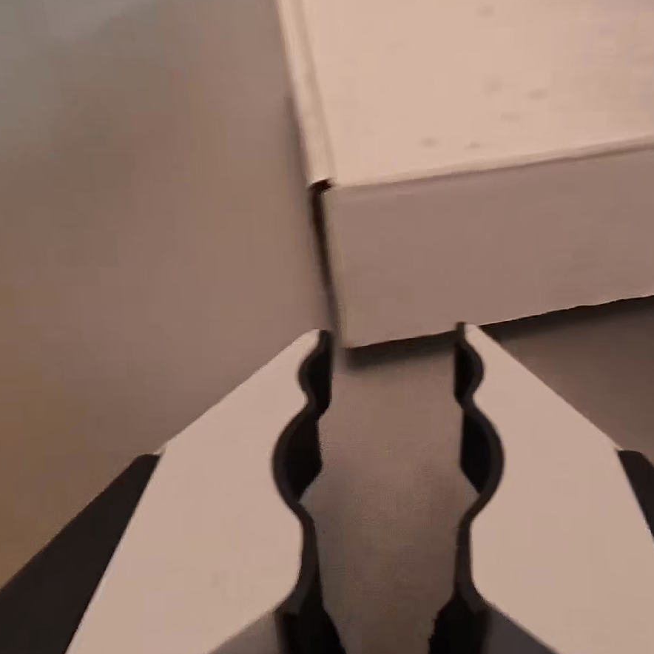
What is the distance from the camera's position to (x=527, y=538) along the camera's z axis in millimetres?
75

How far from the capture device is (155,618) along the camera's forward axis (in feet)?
0.227

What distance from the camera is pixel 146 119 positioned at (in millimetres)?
260

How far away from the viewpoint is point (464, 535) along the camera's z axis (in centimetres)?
7.9

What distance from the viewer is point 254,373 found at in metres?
0.119

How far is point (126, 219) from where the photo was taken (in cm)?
23.5

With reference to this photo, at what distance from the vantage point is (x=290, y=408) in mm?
109

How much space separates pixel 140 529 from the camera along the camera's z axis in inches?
3.25

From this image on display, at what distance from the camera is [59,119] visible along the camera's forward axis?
26.3cm
